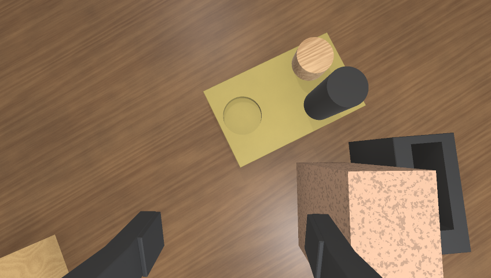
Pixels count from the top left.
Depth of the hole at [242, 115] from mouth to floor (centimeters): 0.6
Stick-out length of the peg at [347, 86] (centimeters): 6.3
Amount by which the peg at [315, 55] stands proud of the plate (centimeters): 2.2
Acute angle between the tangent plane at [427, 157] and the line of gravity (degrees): 0
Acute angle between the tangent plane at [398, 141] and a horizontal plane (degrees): 0
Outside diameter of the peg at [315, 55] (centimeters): 3.8
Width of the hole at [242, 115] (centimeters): 4.2
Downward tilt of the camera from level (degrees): 86
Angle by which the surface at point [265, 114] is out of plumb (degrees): 90
